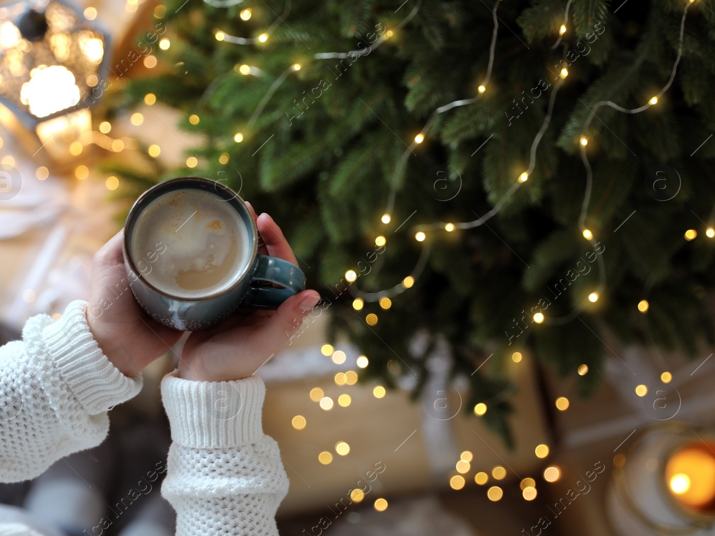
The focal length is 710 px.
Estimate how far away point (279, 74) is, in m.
0.63
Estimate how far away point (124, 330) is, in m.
0.50
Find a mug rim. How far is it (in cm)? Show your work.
Location: (189, 185)
Edge pixels: (126, 215), (256, 245)
Span in the image = √((256 - 126)² + (245 - 215)²) = 133 px
True span ≈ 8.5 cm
Distance from the camera = focal length · true span / span in the image = 710 · 8.5 / 133 = 45.4 cm
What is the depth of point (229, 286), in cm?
43.8
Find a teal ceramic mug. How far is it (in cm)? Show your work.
Location: (219, 300)
Edge pixels: (123, 244), (302, 289)
Span in the image = √((302 - 123)² + (289 - 244)²) = 185 px
True span ≈ 11.8 cm
Distance from the camera = focal length · true span / span in the image = 710 · 11.8 / 185 = 45.3 cm
